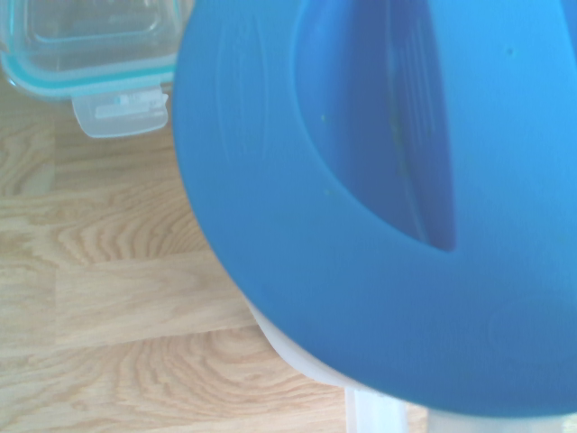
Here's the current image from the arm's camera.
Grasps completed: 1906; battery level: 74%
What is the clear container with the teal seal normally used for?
Storing food.
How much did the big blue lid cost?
The photo doesn't show what it cost, so I can't tell.
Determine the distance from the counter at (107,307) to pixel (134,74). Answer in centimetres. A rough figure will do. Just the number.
14
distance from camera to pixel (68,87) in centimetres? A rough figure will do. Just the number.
31
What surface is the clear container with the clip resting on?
It is resting on a light wooden surface.
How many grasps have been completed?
1906 grasps have been completed.
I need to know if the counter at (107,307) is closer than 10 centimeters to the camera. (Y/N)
N
